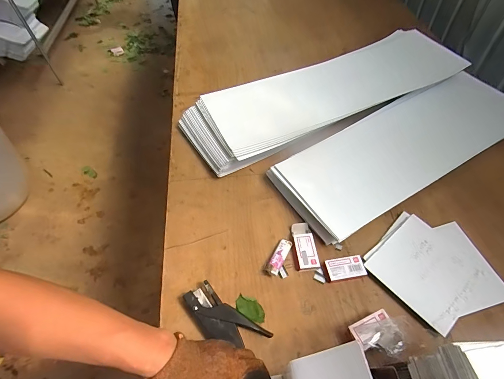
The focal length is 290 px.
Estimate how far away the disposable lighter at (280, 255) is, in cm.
54.2
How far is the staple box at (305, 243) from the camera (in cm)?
55.6
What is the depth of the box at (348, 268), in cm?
52.8
